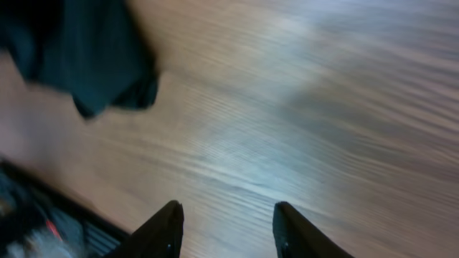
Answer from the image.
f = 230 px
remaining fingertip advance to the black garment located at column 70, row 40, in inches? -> ~8.9 inches.
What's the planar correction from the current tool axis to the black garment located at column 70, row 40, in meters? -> Left 0.192 meters / up 0.052 meters.
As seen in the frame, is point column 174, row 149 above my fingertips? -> Yes.
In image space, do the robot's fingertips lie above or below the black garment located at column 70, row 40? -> Below.
